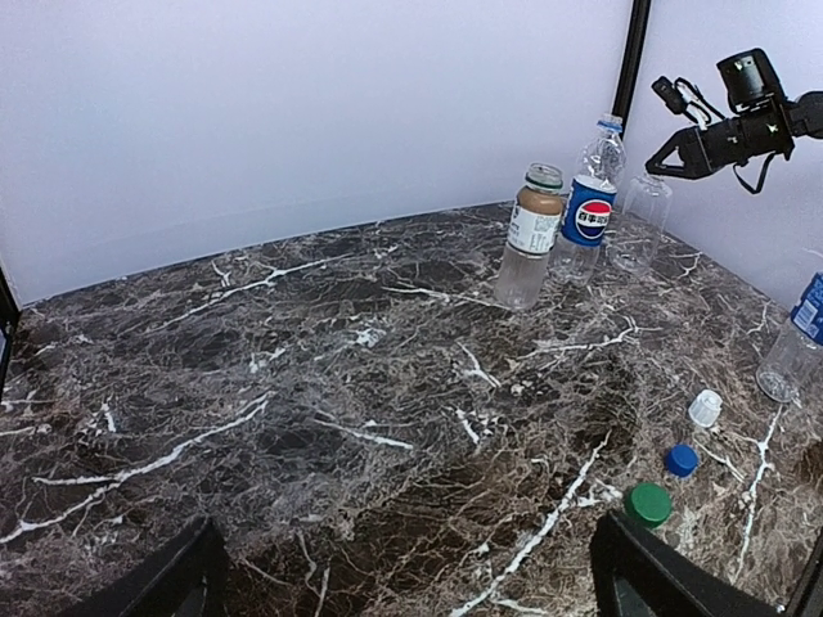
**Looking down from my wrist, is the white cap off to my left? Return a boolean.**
false

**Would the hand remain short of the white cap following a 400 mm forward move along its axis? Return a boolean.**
false

